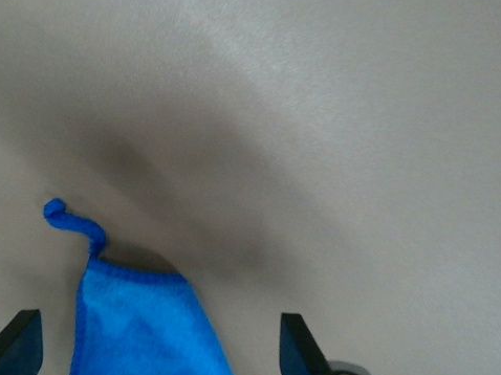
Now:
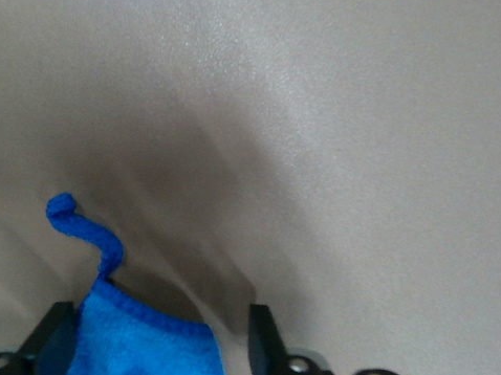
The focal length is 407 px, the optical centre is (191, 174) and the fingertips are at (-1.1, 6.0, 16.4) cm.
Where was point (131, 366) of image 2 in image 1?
[131, 316]
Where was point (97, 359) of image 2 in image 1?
[105, 317]
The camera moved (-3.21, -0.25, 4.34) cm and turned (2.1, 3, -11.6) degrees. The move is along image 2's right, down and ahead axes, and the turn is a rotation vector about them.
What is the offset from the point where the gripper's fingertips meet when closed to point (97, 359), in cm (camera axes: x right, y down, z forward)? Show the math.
Match in image 1: (105, 317)
Lens distortion: small
Without the rotation = (105, 317) rotated by (-2.1, -3, 11.6) degrees = (52, 313)
Shift in y = 313 - 359 = -46 px
Pixels from centre = 313 - 174 = 139 px
Depth = (focal length × move down - pixels from centre × move ahead) / shift = (407 × (-0.25) - 139 × 4.34) / (-46) = (-101.75 - 603.26) / (-46) = -705.01 / (-46) = 15.3 cm
Right of the camera = (x - centre x) × depth / focal length = (97 - 191) × 15.3 / 407 = -3.5 cm
Down from the camera = (y - centre y) × depth / focal length = (359 - 174) × 15.3 / 407 = 7.0 cm
Offset = (right, down, depth) - fingertips = (-3.5, 7.0, 15.3) - (-1.1, 6.0, 16.4) = (-2.4, 1.0, -1.1) cm
Would closing now pinch that exact spot? maybe
